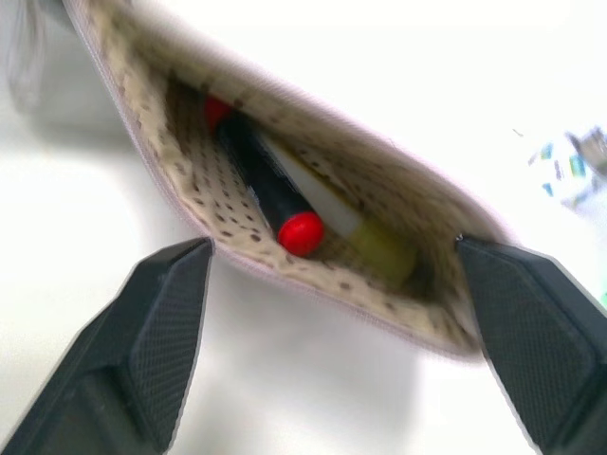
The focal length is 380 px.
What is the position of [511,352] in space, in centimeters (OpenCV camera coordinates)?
(4.3, 2.5, 7.6)

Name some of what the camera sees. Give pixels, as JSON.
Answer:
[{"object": "highlighter", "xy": [366, 242]}, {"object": "grid pouch", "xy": [313, 142]}]

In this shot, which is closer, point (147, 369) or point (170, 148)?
point (147, 369)

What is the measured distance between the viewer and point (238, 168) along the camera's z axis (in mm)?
168

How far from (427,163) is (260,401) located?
11.7cm

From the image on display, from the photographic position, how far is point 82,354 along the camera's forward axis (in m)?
0.059

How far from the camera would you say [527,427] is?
0.069m

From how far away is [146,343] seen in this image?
62mm

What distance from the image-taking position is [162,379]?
0.067 metres

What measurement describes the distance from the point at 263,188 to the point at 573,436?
119 millimetres

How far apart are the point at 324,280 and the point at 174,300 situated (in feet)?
0.168

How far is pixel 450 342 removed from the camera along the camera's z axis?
101 mm

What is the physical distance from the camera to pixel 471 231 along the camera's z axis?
0.096 metres

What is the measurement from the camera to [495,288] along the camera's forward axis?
0.082 m

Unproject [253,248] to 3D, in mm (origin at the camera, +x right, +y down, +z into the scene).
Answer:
(-14, 6, 114)

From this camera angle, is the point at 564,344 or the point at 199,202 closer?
the point at 564,344

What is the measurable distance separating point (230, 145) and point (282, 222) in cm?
5.8

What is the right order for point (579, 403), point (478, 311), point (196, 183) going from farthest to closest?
point (196, 183) > point (478, 311) > point (579, 403)
